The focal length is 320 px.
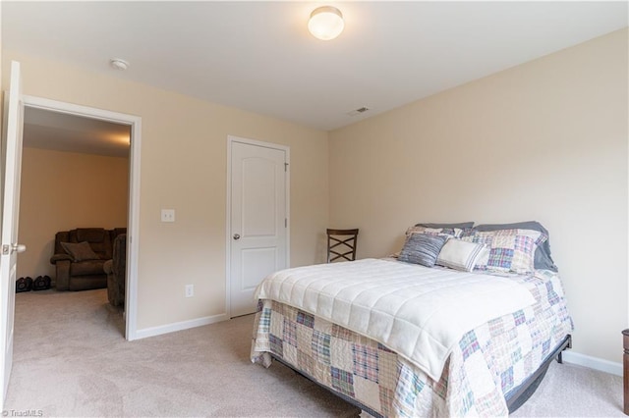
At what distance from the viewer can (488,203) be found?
287 centimetres

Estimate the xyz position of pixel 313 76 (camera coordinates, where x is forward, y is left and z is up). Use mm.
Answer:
(2867, 13, 1199)

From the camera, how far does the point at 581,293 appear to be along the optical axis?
2357mm

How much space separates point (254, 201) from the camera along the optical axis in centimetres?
387

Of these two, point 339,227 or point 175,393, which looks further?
point 339,227

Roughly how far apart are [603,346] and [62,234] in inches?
285

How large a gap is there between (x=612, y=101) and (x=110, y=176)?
287 inches

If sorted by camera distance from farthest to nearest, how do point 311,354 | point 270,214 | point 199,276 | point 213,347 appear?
point 270,214, point 199,276, point 213,347, point 311,354

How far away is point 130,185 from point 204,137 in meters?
0.91

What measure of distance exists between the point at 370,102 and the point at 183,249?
2538 millimetres

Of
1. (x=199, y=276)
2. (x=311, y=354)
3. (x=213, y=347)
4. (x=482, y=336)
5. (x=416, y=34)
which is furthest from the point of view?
(x=199, y=276)

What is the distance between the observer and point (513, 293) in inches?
68.9

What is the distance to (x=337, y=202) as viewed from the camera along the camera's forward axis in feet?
14.7

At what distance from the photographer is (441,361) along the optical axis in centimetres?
124

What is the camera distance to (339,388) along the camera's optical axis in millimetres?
1673

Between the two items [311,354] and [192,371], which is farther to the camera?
[192,371]

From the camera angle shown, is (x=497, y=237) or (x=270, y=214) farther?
(x=270, y=214)

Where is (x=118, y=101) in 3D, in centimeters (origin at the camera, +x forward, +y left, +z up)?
(291, 179, 98)

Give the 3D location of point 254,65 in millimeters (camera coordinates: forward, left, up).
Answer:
(2664, 506, 1205)

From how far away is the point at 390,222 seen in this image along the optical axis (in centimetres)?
374

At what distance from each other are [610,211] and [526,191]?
0.54 metres

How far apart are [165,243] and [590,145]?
3.68 m

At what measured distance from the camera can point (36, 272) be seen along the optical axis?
5.32 m
